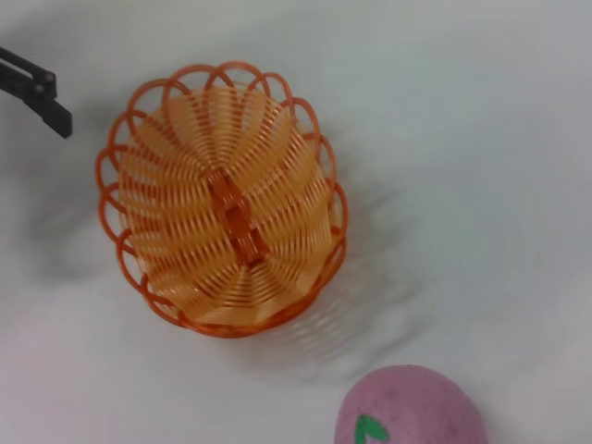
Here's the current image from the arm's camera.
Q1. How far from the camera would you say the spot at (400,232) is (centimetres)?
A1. Depth: 31.0 centimetres.

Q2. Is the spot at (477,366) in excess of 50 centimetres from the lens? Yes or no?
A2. no

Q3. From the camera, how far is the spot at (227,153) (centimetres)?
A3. 34.7 centimetres from the camera.

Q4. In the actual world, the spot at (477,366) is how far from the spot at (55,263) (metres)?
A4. roughly 0.246 metres

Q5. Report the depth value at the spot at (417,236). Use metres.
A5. The camera is 0.307 metres from the spot at (417,236).

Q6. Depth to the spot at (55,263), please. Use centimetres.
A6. 33.8 centimetres from the camera.

